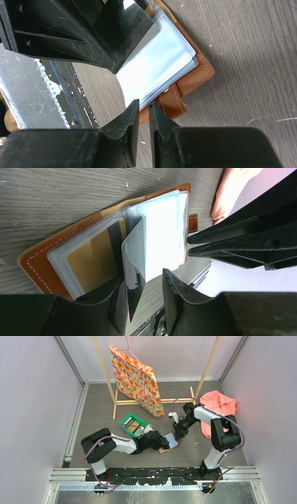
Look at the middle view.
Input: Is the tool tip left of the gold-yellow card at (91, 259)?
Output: no
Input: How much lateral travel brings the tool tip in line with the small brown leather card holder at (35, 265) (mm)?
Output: left 62 mm
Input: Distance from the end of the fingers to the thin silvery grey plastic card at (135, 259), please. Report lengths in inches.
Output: ~0.8 in
